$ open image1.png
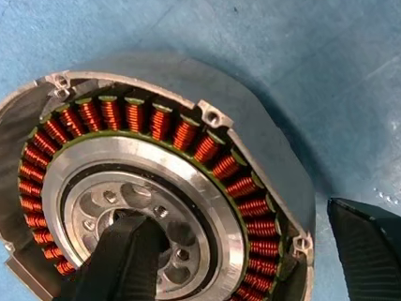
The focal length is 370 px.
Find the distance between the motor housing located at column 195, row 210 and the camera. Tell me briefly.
Its depth is about 3.7 inches.

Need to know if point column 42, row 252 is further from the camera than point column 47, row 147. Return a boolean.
True

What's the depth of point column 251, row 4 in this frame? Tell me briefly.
I'd estimate 3.7 inches.

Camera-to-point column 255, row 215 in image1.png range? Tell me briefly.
3.7 inches from the camera.

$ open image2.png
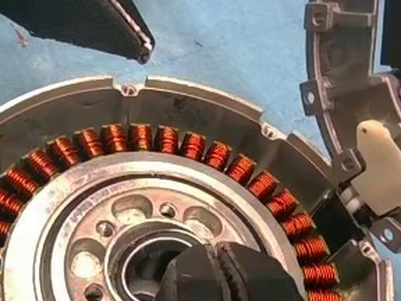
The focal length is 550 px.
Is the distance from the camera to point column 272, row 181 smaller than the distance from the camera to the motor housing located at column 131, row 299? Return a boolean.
False

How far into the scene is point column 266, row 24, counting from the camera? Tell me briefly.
The camera is 8.5 inches from point column 266, row 24.

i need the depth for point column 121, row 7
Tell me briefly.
Its depth is about 4.9 inches.

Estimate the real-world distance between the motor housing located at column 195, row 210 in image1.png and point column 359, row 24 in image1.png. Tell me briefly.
2.4 inches

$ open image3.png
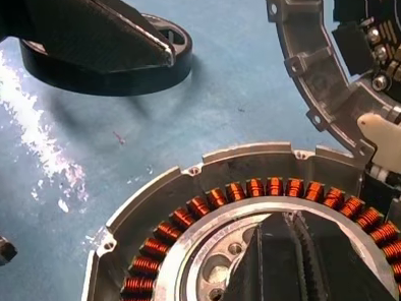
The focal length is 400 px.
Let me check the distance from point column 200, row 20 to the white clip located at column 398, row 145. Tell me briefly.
About 8.3 inches, straight-line.

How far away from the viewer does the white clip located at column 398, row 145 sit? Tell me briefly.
4.2 inches from the camera.

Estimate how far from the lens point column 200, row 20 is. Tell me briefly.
Maybe 11.4 inches.

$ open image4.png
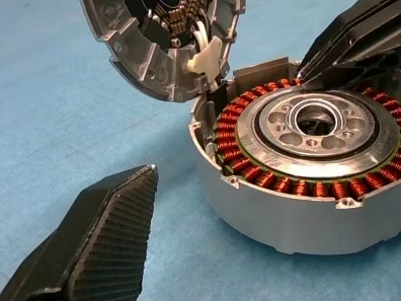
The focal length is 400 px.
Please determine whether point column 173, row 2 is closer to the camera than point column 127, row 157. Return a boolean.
True

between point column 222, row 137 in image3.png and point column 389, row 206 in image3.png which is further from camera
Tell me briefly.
Point column 222, row 137 in image3.png, by depth.

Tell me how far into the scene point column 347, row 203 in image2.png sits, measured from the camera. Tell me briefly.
5.0 inches from the camera.

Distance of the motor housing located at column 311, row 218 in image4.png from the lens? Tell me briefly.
4.5 inches.

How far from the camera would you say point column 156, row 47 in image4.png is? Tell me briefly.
It's roughly 5.3 inches from the lens.

